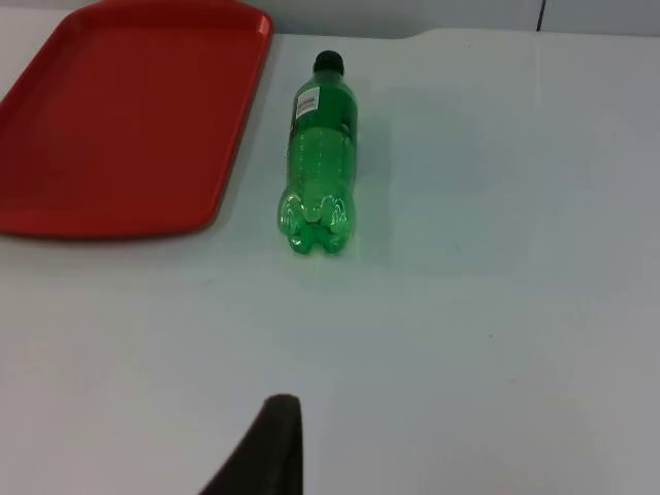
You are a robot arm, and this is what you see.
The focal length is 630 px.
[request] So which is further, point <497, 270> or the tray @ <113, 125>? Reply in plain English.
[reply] Depth comparison of point <497, 270> and the tray @ <113, 125>: the farther is the tray @ <113, 125>.
